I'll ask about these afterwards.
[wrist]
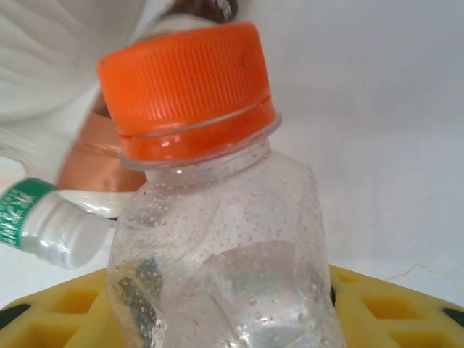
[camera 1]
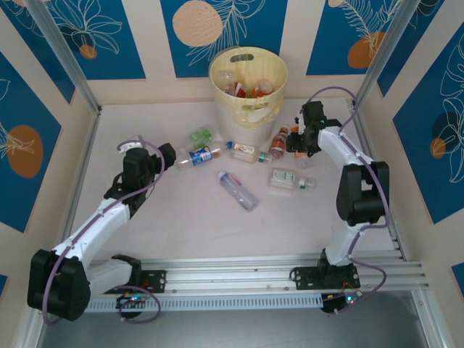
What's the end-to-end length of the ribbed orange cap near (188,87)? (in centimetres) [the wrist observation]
3.8 cm.
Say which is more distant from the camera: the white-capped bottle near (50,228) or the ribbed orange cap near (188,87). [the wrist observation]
The white-capped bottle.
